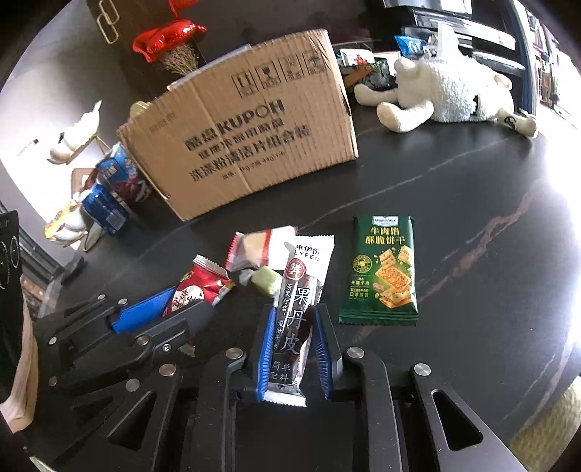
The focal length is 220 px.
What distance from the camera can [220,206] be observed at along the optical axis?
0.268 meters

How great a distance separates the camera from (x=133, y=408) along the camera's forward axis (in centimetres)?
4.2

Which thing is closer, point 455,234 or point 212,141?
point 455,234

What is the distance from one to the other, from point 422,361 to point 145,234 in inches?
15.30

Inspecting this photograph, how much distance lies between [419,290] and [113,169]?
51.2 centimetres

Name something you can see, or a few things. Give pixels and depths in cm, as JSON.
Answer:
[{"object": "box", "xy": [254, 131], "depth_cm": 19.3}, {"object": "white plush toy", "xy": [450, 91], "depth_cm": 19.4}]

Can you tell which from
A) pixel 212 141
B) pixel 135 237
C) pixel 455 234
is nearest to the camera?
pixel 455 234

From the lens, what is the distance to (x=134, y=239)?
1.019 ft

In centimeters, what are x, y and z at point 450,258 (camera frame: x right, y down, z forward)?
(12.0, 0.7, 14.1)

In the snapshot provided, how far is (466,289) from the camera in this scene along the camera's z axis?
4.89 inches

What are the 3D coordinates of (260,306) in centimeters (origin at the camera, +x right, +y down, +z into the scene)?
(-2.7, 4.5, 17.1)

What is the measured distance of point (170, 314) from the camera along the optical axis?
105 millimetres

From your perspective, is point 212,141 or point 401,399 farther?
point 212,141

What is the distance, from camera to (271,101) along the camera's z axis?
0.563ft

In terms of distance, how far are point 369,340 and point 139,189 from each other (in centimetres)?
47.9

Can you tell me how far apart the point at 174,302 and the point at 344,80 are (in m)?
0.457

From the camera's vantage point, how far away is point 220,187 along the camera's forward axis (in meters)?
0.237

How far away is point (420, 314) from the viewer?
0.423ft
